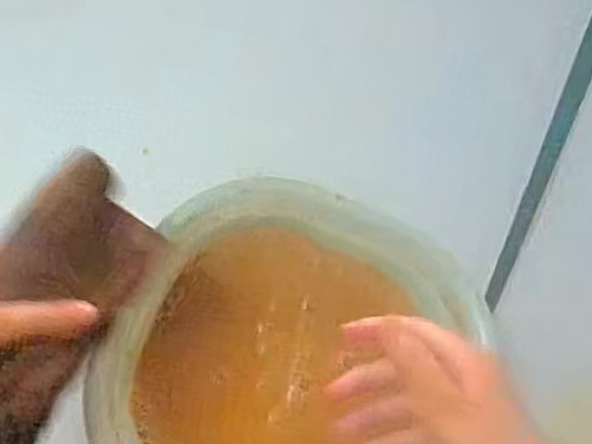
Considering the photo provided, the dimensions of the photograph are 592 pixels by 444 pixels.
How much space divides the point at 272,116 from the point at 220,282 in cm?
52.7

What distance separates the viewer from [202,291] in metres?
0.521

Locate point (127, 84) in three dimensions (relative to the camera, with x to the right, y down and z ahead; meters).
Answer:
(-0.237, -0.192, 1.064)

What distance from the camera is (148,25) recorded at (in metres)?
1.023

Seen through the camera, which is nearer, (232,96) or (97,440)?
(97,440)

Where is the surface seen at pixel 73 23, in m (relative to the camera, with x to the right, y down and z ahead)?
(-0.295, -0.262, 0.998)

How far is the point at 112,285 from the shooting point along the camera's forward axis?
1.409 feet

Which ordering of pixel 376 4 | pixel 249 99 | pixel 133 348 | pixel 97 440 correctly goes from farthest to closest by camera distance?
pixel 249 99 → pixel 376 4 → pixel 133 348 → pixel 97 440

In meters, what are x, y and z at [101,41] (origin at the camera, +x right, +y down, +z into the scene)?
(-0.262, -0.243, 1.017)

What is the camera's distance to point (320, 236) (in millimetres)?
532

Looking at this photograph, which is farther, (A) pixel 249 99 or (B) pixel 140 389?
(A) pixel 249 99

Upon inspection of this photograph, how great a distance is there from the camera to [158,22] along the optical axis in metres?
1.031

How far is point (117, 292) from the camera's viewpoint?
0.433 m

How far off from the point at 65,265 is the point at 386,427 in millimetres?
188

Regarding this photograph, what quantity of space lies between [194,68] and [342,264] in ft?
1.977

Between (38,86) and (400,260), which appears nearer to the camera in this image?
(400,260)

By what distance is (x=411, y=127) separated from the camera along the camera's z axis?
3.035ft

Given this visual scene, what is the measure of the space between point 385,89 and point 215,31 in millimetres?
243

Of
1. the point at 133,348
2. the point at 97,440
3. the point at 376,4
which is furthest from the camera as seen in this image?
the point at 376,4

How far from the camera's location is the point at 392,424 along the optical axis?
1.276 feet

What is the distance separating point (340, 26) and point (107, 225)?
591mm

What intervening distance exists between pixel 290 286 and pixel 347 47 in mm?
483

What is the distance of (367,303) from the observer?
53.3cm
